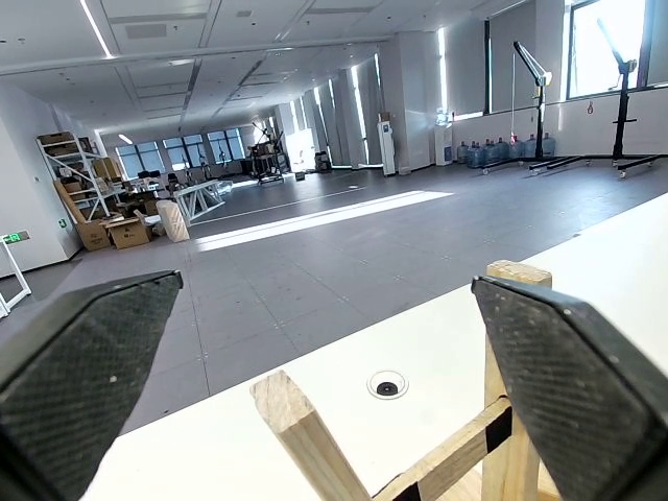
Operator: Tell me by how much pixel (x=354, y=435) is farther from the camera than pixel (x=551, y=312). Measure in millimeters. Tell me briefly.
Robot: 321 mm farther.
